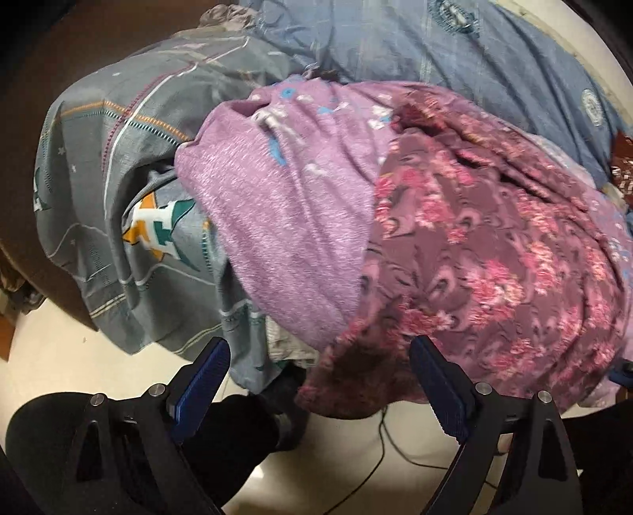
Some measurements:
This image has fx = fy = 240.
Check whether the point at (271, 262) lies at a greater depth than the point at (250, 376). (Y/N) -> N
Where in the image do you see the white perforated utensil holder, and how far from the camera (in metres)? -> There isn't a white perforated utensil holder in this view.
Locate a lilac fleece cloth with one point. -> (284, 206)
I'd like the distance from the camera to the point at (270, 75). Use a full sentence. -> Judging by eye, the point at (270, 75) is 0.353 meters from the camera.
